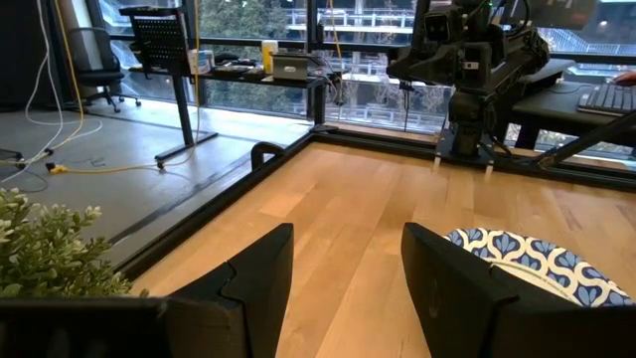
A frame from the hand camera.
The gripper-frame move from the fingertips to the plant seen at column 52, row 264 is 16.8 cm to the left, 5.4 cm down and 6.2 cm forward.
